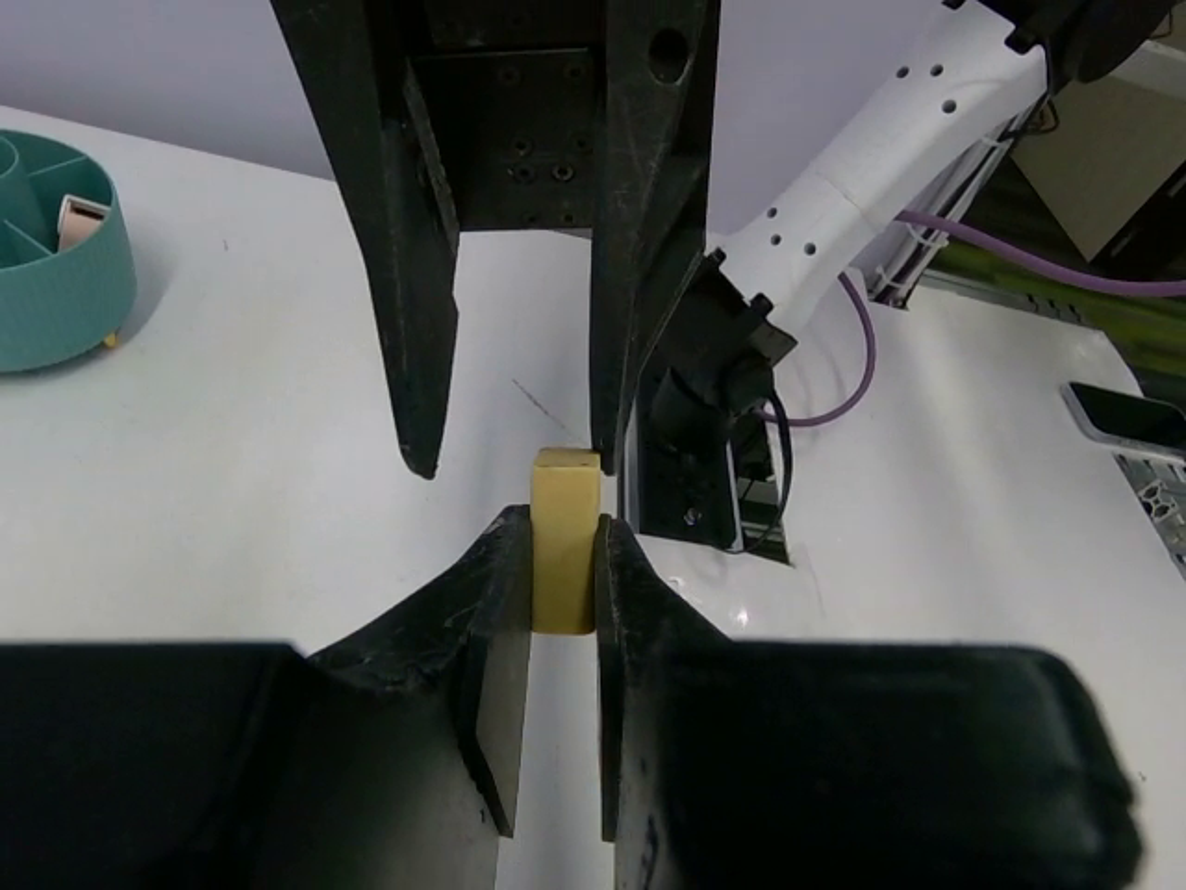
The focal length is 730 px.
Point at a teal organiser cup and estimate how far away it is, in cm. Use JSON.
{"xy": [67, 297], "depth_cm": 43.6}
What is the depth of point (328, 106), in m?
0.138
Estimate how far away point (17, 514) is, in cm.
40.8
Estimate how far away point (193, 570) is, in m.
0.414
